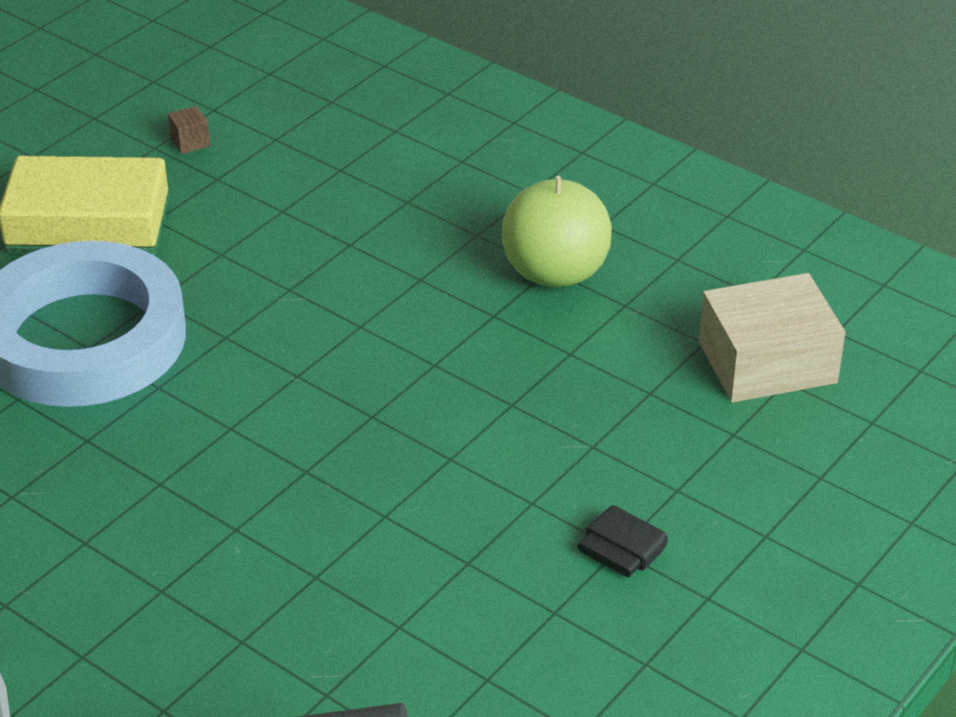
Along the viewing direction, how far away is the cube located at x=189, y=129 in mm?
1263
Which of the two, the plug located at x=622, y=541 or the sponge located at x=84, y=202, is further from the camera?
sponge
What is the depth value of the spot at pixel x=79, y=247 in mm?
1163
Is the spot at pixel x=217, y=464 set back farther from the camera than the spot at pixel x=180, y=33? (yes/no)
No
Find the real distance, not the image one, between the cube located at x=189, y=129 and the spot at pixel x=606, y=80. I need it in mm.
386
